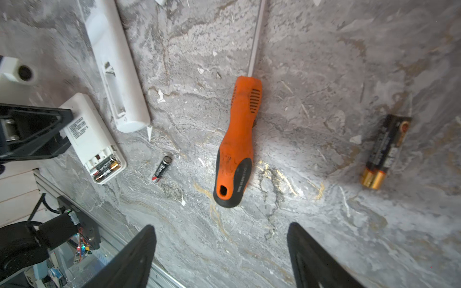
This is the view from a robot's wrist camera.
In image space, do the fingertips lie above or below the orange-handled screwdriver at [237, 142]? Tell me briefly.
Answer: The fingertips appear below the orange-handled screwdriver at [237, 142] in the image.
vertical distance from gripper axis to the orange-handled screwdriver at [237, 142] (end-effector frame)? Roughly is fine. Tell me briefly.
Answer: Estimate: 32 mm up.
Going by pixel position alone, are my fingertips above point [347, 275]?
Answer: Yes.
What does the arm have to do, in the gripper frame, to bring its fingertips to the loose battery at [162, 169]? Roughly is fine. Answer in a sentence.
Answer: You'd move 68 mm to the left, 29 mm down and 99 mm forward.
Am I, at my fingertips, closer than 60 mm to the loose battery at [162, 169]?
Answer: No.
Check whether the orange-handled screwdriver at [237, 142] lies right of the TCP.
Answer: Yes.
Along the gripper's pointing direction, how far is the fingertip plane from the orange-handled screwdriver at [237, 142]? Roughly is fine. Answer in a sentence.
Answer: That'd be 48 mm.
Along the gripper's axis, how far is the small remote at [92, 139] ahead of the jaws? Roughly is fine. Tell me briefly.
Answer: Approx. 156 mm.
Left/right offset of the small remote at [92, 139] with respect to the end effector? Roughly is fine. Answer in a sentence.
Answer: I'd say 188 mm to the left.
